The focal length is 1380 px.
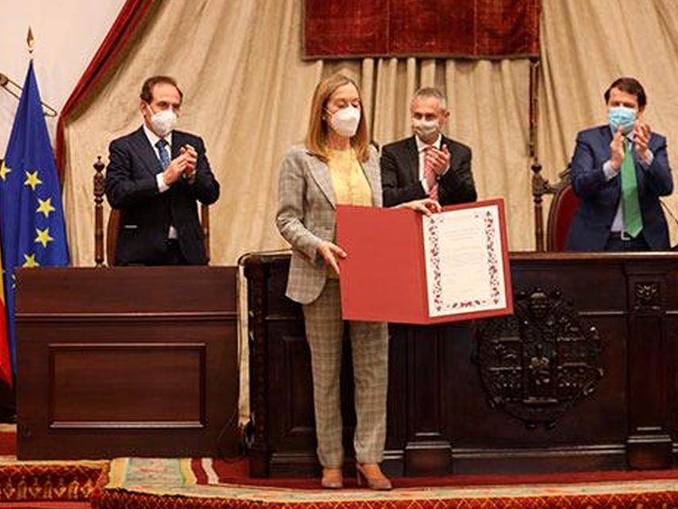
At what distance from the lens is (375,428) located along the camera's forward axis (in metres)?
4.68

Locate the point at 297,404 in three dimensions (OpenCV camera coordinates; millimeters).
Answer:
(-150, 537, 4974)

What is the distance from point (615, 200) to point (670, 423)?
3.01ft

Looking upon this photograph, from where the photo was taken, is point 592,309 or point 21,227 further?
point 21,227

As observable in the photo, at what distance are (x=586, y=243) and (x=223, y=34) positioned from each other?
2.72m

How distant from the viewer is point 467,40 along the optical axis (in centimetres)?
737

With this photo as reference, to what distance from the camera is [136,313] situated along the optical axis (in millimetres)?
5287

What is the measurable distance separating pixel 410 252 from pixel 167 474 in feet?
3.87

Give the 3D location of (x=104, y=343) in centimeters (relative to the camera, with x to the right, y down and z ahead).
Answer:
(-89, 34, 530)

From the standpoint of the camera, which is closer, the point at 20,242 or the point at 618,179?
the point at 618,179

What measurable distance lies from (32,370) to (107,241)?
93 centimetres

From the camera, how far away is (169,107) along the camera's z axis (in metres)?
5.38

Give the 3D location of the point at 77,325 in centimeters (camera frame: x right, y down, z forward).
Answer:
(-100, 27, 532)

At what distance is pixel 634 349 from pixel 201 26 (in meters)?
3.28

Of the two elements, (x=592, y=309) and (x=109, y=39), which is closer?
(x=592, y=309)

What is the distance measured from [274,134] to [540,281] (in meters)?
2.61

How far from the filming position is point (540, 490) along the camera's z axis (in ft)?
14.9

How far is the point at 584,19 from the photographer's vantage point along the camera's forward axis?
739cm

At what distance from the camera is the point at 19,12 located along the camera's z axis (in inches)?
289

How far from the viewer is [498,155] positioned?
292 inches

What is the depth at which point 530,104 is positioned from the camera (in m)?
7.38
